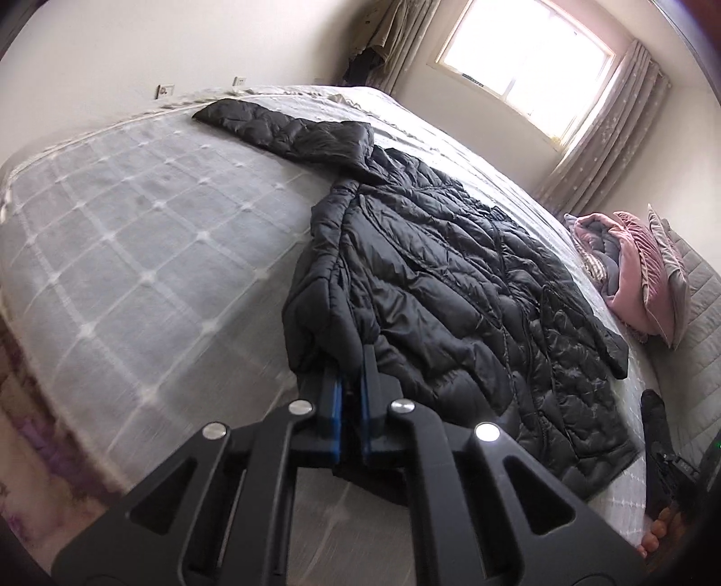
In this picture, how far from the camera is the spot at pixel column 244, row 437?
Answer:
2.6 in
What's the z-distance of the spot at pixel column 306, row 432 from the camera?
Answer:
2.8 in
dist the spot at pixel column 135, row 199 to the spot at pixel column 306, row 432?
Answer:
12.6 in
Tell me the distance from the viewpoint to the spot at pixel column 511, row 115.
Answer:
70.9 in
I'd like to know which is nearer the camera: the spot at pixel column 138, row 276 or the spot at pixel column 135, row 199.
Answer:
the spot at pixel column 138, row 276
